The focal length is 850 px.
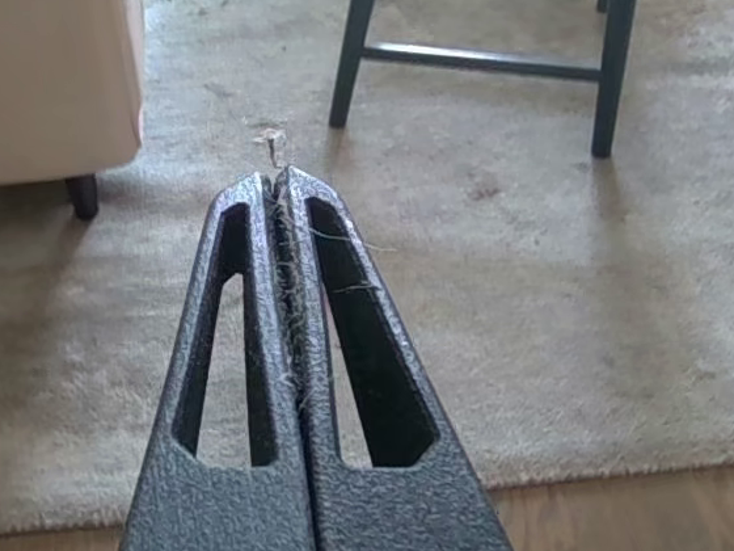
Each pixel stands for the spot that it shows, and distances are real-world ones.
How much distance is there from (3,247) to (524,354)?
0.682 meters

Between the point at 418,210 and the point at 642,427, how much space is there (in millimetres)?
380

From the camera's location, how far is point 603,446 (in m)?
0.964

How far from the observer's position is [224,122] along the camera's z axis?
1259mm

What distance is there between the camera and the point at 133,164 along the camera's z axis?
118.8 cm

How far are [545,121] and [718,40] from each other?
1.153ft

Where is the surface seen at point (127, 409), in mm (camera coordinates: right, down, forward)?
(-276, 156, 943)

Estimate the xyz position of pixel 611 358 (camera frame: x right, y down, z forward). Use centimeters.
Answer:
(26.9, 9.4, 103.5)

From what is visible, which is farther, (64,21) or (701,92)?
(701,92)

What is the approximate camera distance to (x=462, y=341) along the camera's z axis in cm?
103.5

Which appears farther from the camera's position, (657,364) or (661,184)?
(661,184)

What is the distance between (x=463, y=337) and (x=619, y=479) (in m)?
0.220

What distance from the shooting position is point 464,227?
1152 mm

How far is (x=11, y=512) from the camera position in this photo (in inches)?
33.68

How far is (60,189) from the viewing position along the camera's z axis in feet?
3.768

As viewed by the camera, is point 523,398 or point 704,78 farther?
point 704,78

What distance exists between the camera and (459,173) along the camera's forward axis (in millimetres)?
1214

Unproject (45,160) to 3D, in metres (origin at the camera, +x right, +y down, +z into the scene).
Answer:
(-0.384, -0.136, 0.953)

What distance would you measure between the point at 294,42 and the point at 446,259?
19.93 inches

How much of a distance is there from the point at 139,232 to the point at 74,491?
37.3 centimetres

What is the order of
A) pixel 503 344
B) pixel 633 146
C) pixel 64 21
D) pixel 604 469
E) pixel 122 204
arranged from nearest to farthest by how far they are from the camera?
pixel 64 21
pixel 604 469
pixel 503 344
pixel 122 204
pixel 633 146

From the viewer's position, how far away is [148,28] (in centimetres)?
139.9

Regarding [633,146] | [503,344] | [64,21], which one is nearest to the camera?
[64,21]
